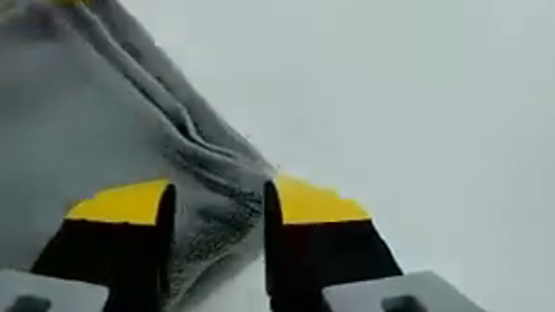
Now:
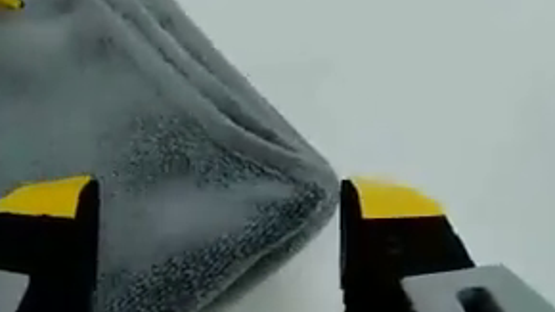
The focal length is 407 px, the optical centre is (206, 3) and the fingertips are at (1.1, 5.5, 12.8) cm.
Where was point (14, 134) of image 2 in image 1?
[9, 155]
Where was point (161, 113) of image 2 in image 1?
[127, 133]
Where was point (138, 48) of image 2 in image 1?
[108, 74]
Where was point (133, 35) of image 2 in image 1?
[103, 62]
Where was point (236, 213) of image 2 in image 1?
[190, 224]
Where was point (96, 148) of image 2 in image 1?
[80, 167]
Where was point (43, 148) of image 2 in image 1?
[30, 163]
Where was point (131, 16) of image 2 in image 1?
[101, 45]
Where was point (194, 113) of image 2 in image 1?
[156, 133]
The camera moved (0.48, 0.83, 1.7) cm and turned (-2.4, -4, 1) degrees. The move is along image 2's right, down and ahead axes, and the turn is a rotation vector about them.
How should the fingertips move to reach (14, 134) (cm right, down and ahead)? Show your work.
Same point in image 1: (9, 155)
Lens distortion: too large to triangulate
Depth ≈ 13.8 cm
Right of the camera ≈ -7.4 cm
Down from the camera ≈ 5.1 cm
Offset = (right, down, depth) - fingertips = (-7.4, 5.1, 13.8) - (1.1, 5.5, 12.8) = (-8.5, -0.4, 1.0) cm
Would the fingertips close on that exact spot? no
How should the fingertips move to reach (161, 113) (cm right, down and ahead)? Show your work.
Same point in image 1: (127, 133)
Lens distortion: too large to triangulate
Depth ≈ 15.9 cm
Right of the camera ≈ -1.8 cm
Down from the camera ≈ 4.5 cm
Offset = (right, down, depth) - fingertips = (-1.8, 4.5, 15.9) - (1.1, 5.5, 12.8) = (-2.9, -1.0, 3.1) cm
Would the fingertips close on that exact spot? no
